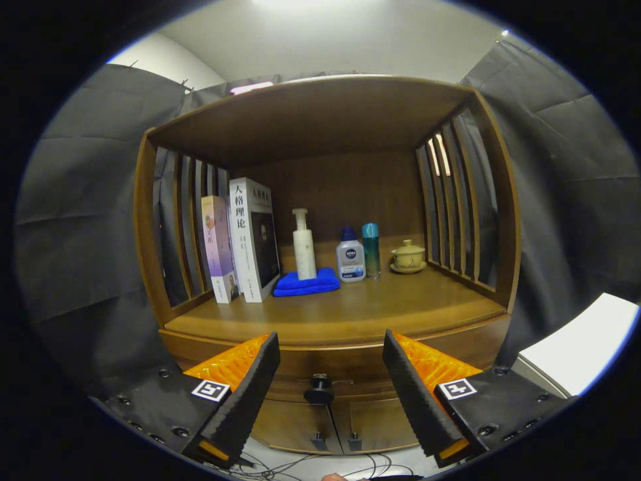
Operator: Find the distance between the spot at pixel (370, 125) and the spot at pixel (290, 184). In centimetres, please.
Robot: About 28.3 cm, straight-line.
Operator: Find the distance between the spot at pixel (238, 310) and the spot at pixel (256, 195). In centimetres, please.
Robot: About 26.0 cm, straight-line.
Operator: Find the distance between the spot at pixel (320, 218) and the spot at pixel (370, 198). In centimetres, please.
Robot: About 14.6 cm, straight-line.
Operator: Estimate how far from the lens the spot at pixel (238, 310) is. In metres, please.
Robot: About 0.350 m.
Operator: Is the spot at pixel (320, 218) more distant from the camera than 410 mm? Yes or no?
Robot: Yes
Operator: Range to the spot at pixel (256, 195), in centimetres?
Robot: The depth is 43.0 cm.
